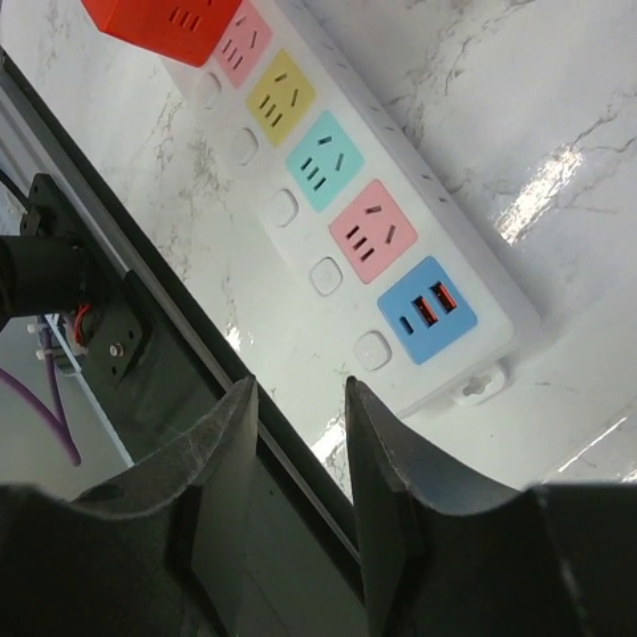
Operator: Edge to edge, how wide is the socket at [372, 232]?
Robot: 0.032 meters
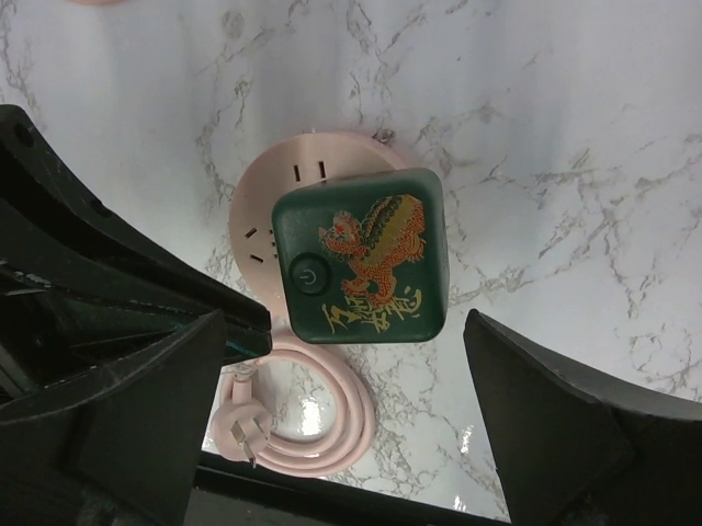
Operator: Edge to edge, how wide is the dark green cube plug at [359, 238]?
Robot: 0.057 meters
